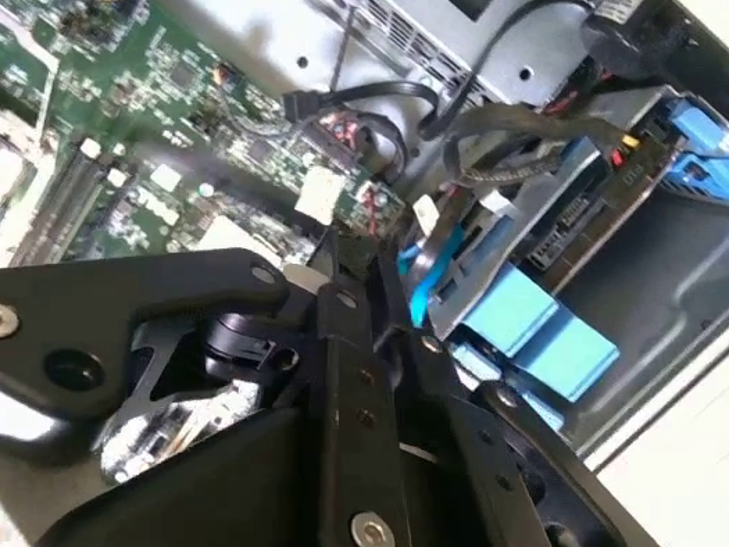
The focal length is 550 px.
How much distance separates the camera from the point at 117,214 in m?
0.32

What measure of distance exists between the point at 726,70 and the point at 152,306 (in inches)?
7.21

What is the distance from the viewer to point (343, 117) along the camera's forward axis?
303mm

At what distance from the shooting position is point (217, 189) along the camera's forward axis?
315 mm

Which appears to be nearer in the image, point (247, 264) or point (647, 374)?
point (247, 264)

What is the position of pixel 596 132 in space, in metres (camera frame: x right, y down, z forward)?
(0.070, -0.043, 0.172)

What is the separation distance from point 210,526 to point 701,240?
0.24 m

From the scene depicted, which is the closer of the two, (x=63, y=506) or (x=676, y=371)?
(x=63, y=506)

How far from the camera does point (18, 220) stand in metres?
0.32

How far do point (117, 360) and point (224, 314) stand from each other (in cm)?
2.9

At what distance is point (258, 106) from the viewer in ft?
1.01

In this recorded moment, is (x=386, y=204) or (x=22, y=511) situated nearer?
(x=22, y=511)

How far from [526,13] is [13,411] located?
21.8 centimetres

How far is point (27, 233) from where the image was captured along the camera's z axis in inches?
12.54

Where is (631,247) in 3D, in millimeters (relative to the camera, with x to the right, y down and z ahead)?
(128, -12, 269)

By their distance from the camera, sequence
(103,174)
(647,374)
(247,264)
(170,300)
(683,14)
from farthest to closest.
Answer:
(103,174), (647,374), (683,14), (247,264), (170,300)

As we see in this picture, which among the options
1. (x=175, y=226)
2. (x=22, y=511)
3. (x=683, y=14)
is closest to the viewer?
(x=22, y=511)

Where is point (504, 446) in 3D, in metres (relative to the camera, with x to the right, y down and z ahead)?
(0.023, 0.029, 0.092)

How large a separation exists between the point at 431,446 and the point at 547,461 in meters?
0.02

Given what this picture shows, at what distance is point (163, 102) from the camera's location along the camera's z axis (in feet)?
1.00

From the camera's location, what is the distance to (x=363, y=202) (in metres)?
0.32

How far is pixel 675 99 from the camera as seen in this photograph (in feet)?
0.59

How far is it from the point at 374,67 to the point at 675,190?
166 mm
